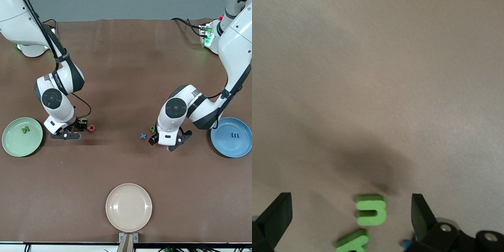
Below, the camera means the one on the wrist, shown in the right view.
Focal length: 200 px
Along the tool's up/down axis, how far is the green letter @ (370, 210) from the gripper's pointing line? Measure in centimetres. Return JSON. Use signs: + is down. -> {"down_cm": 0.8}
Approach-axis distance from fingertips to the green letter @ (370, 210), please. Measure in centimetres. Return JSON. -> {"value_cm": 0.8}
